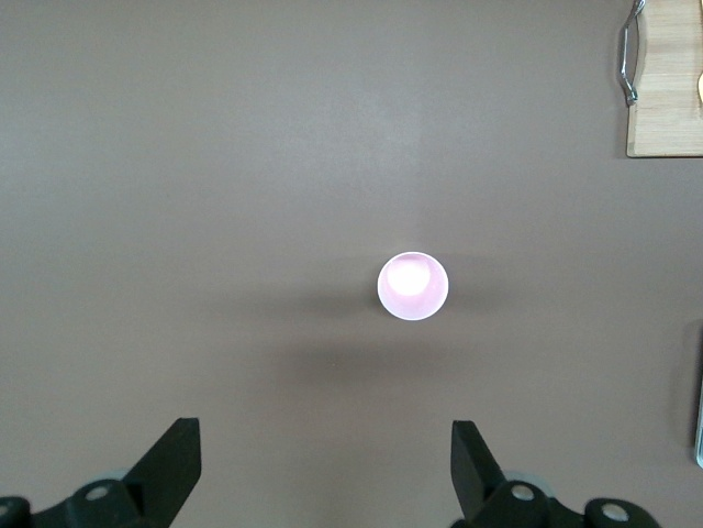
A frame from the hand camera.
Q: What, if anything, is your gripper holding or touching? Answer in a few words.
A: Nothing
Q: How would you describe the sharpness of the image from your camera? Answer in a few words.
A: Mostly clear and in focus
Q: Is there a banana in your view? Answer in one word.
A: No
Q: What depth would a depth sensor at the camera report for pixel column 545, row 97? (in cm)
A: 50.9 centimeters
